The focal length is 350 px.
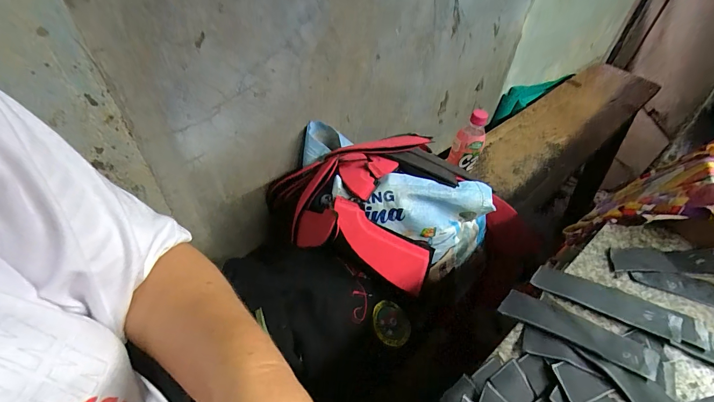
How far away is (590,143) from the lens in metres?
0.961

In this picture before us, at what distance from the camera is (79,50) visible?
34.2 cm

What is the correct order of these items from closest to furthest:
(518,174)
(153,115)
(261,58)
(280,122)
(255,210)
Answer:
(153,115)
(261,58)
(280,122)
(255,210)
(518,174)

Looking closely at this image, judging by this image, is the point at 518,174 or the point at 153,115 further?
the point at 518,174

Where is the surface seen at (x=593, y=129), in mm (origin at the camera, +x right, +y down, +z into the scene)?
(674, -203, 987)

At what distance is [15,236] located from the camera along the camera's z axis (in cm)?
18.5

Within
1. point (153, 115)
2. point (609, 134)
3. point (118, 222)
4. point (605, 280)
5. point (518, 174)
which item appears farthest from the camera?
point (609, 134)

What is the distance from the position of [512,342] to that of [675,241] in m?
0.244

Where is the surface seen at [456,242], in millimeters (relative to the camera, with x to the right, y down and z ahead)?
(156, 65, 544)

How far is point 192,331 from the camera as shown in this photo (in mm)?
218

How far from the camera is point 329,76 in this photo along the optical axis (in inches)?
24.60

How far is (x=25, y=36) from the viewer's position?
1.022ft

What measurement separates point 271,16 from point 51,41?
26.8cm

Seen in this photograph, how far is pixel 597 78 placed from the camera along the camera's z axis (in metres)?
1.307

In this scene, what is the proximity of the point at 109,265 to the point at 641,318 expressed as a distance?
1.406 ft

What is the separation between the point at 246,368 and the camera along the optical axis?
17.3 cm

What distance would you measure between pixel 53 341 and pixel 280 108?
1.508 ft

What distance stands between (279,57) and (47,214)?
424 millimetres

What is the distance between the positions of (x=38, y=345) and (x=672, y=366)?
438 mm

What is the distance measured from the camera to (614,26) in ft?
4.846

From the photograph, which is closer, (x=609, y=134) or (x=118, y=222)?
(x=118, y=222)

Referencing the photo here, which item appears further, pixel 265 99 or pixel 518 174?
pixel 518 174

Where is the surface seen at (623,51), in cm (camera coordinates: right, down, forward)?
(166.5, -93.2, 216.7)
